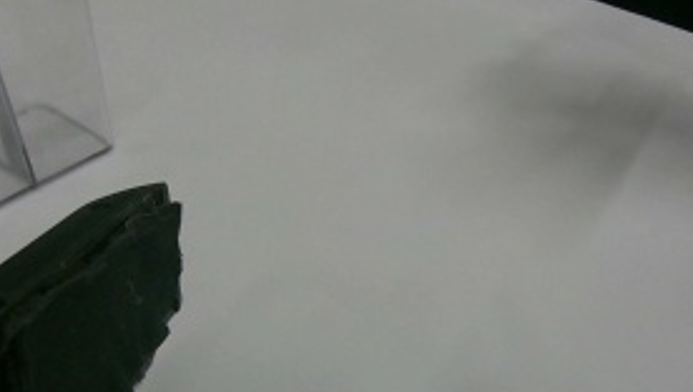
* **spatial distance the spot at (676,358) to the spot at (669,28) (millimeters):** 411
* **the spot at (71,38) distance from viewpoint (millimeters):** 230
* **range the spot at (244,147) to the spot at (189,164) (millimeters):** 30
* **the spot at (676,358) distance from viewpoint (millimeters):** 210
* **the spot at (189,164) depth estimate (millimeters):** 272
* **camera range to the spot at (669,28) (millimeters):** 501
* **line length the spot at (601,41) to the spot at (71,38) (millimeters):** 407
